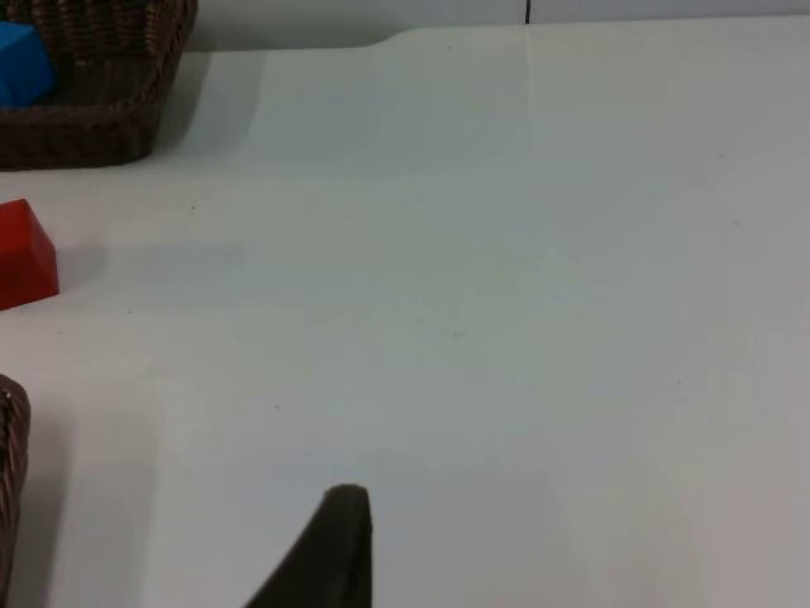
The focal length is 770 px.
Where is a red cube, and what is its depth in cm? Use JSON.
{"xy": [24, 257], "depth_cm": 50.3}
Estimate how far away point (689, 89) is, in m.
0.651
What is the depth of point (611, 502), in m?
0.416
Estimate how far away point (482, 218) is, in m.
0.563
